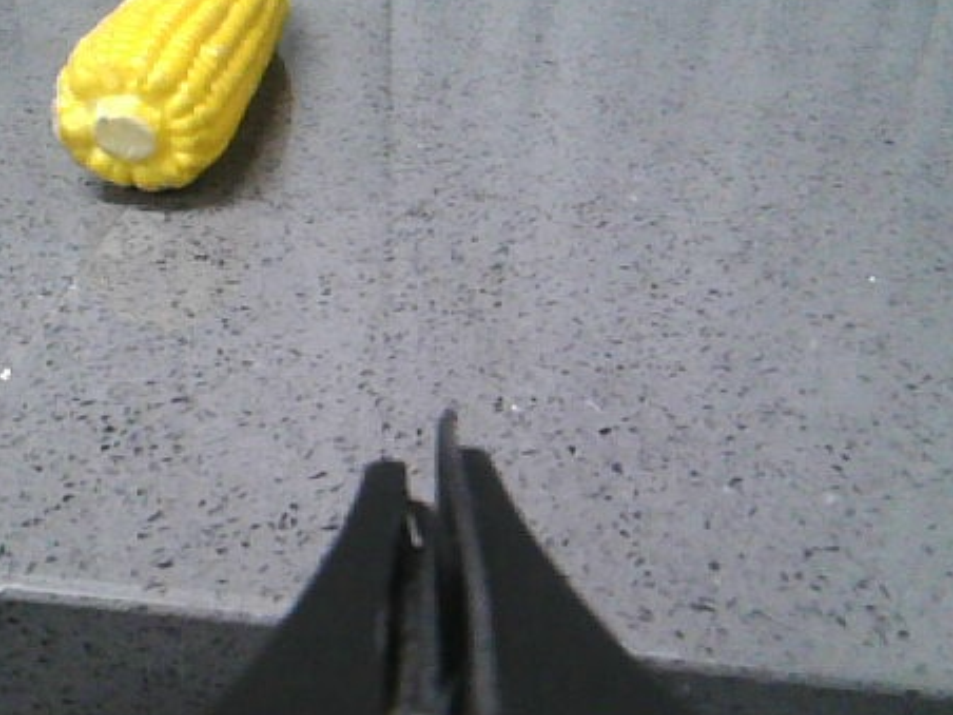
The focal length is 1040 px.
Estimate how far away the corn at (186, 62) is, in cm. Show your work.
Real size ≈ 4.7 cm
Edges: (103, 21), (250, 94)
Size in the image = √((250 − 103)² + (94 − 21)²) = 164 px
Depth = focal length × real size / size in the image = 1040 × 4.7 / 164 = 29.8 cm
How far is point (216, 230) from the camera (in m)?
0.295
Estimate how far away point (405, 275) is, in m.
0.278
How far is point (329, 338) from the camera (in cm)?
25.4
